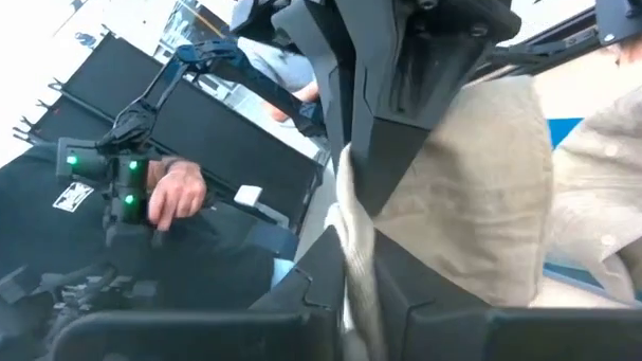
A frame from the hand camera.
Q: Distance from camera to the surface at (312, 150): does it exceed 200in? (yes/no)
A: No
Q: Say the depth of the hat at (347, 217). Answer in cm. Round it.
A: 10cm
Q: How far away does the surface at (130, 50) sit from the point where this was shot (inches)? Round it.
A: 85in
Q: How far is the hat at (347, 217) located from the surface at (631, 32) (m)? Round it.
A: 0.57m
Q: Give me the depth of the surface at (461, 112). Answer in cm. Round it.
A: 13cm
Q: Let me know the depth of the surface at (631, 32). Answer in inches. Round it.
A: 18in
